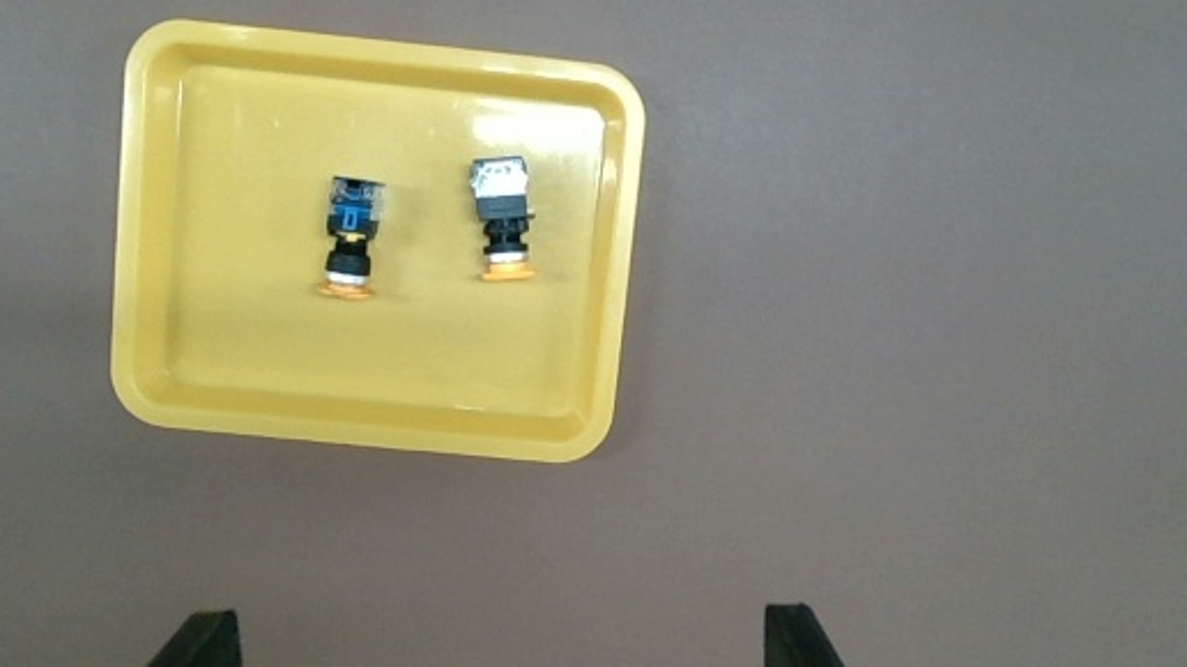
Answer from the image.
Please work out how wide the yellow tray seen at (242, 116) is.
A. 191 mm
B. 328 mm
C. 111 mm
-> B. 328 mm
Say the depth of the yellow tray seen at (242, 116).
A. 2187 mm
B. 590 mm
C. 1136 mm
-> B. 590 mm
